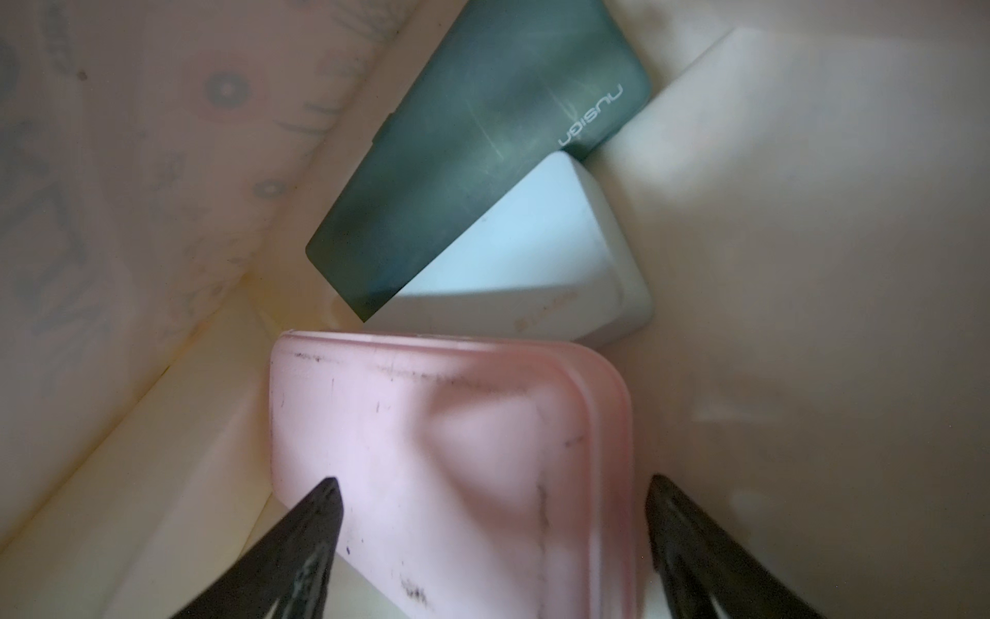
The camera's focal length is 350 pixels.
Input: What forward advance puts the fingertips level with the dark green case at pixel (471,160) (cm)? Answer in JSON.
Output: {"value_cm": 8.2}
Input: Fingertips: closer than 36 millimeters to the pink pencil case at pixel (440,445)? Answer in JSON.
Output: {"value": true}
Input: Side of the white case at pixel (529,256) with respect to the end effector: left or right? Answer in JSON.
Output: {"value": "right"}
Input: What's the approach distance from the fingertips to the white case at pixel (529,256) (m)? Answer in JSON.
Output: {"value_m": 0.054}
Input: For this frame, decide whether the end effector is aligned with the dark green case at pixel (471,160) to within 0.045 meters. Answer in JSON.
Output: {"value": false}
